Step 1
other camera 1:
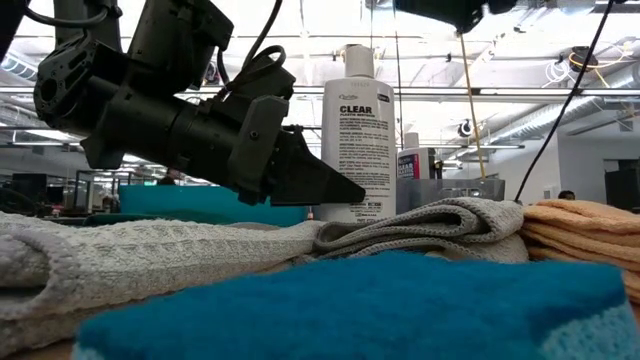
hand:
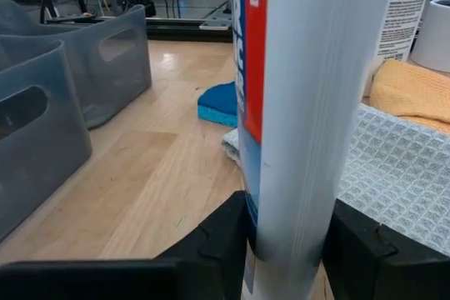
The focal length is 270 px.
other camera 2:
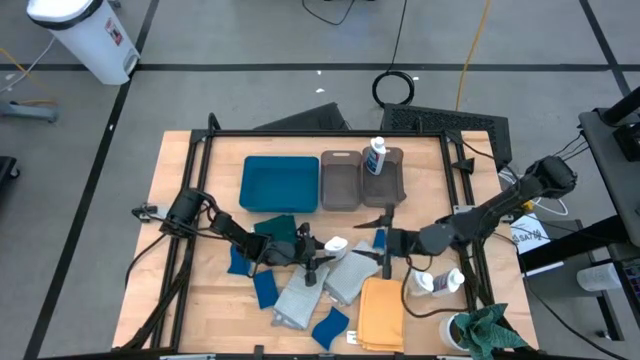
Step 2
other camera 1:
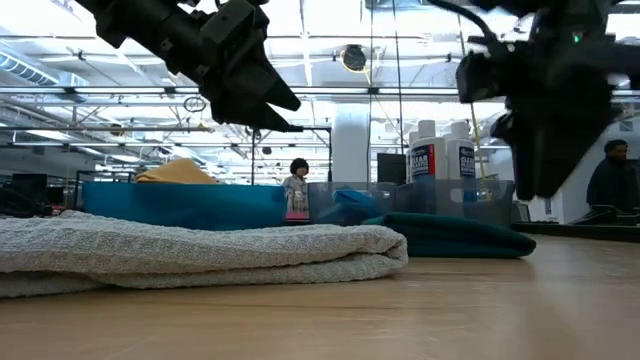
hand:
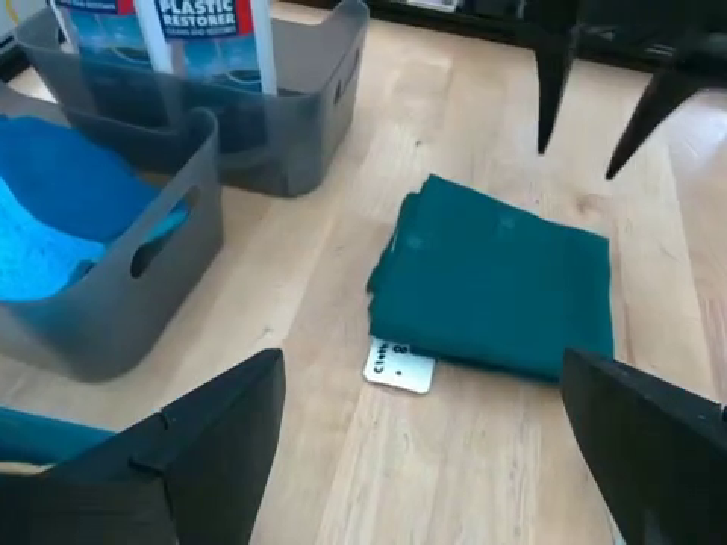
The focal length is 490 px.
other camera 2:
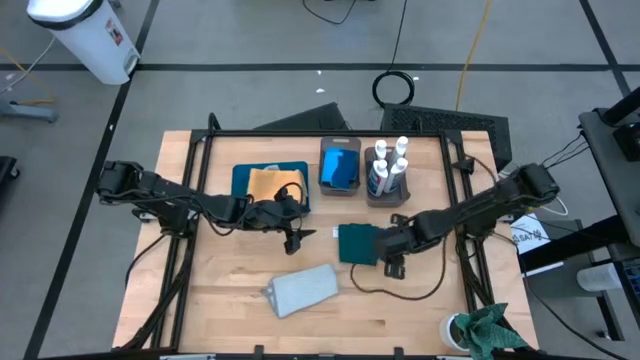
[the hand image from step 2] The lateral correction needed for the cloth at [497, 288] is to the right.
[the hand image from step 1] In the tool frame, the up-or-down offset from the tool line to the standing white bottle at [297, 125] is 0.041 m up.
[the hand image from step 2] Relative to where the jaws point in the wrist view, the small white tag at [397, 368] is 0.078 m down.
